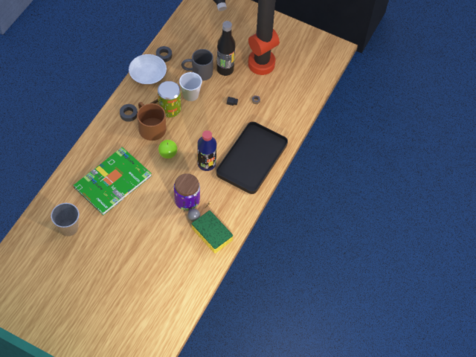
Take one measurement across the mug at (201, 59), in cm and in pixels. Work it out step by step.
Actual size ≈ 9.1 cm
Endpoints: (194, 72), (208, 50)
Size in pixels = sqrt((208 - 194)^2 + (72 - 50)^2) = 26 px
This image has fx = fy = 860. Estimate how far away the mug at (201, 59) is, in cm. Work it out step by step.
Depth = focal length * actual size / size in pixels = 860 * 9.1 / 26 = 301.0 cm
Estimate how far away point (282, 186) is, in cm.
360.4
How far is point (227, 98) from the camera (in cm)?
287.9
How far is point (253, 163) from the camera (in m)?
2.77
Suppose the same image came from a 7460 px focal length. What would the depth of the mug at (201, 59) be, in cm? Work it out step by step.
Depth = focal length * actual size / size in pixels = 7460 * 9.1 / 26 = 2611.0 cm
